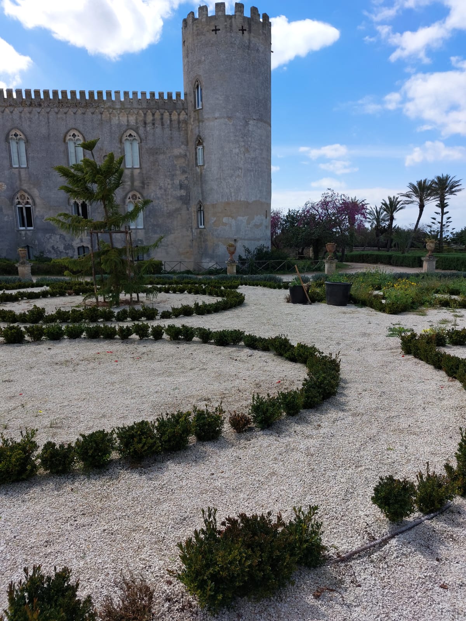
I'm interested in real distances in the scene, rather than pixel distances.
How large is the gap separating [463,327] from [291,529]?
683 centimetres

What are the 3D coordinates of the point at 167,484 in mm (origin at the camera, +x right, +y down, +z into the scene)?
(-542, 1455, 3428)

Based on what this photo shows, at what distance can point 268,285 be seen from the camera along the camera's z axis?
53.1 feet

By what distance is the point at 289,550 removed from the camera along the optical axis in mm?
2535

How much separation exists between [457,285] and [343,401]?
1028cm

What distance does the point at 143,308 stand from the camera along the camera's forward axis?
9.87 metres

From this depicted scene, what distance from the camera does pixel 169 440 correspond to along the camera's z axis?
12.8 ft

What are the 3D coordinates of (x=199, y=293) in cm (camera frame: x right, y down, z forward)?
(-117, -60, 1427)

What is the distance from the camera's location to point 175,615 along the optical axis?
2266mm

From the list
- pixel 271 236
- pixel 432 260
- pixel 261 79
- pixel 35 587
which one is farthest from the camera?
pixel 271 236

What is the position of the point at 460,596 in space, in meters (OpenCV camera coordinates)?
(1.31, 1.65, 2.37)

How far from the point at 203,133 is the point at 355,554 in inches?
974

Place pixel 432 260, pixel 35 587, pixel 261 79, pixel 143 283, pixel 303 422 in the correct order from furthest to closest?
pixel 261 79 → pixel 432 260 → pixel 143 283 → pixel 303 422 → pixel 35 587

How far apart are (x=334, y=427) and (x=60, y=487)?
8.83ft

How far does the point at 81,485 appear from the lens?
3.44 m

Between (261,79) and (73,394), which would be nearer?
(73,394)

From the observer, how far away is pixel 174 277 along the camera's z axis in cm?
1844

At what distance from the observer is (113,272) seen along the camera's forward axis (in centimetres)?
1147

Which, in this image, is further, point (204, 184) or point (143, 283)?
point (204, 184)

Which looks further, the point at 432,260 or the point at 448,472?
the point at 432,260

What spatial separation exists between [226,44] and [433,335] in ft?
72.2

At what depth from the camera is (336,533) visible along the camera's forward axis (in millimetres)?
2852

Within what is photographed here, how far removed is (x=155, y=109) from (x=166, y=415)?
2514 centimetres
